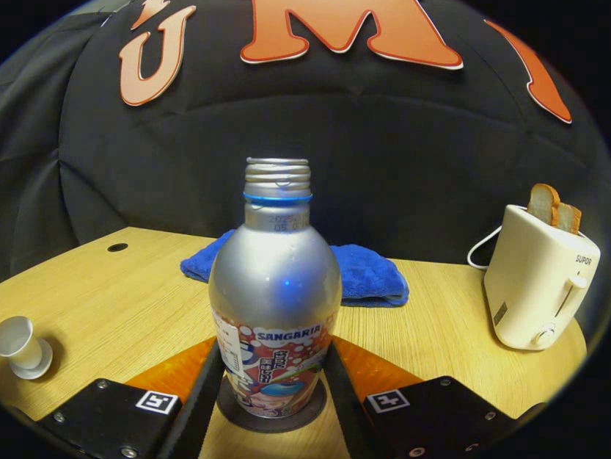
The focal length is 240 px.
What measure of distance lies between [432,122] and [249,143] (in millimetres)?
306

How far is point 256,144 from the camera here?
375mm

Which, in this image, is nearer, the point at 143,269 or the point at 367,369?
the point at 367,369

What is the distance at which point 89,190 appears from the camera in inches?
19.65

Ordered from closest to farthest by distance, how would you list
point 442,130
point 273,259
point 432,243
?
point 273,259, point 442,130, point 432,243

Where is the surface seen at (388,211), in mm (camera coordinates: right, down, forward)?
(141, -34, 383)

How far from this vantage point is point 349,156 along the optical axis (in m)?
0.35

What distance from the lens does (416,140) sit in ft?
1.01

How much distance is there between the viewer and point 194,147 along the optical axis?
1.323ft

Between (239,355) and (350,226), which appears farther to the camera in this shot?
(350,226)

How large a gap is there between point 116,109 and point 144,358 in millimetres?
645

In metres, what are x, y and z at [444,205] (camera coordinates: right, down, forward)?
(0.239, -0.048, 0.349)

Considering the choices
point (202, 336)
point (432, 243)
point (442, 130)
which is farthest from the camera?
point (432, 243)

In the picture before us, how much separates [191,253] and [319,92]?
1.339 feet

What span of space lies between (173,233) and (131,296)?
0.29 meters

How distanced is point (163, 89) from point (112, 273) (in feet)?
1.45

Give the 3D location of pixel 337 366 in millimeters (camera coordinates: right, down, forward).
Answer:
(20, 83, 107)

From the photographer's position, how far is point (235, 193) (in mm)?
436

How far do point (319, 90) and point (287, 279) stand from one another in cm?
34.3

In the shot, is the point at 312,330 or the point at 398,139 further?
the point at 398,139

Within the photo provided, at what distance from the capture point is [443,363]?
0.19 metres

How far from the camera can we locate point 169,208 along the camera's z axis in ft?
1.61

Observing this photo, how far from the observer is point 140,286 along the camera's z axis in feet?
0.99
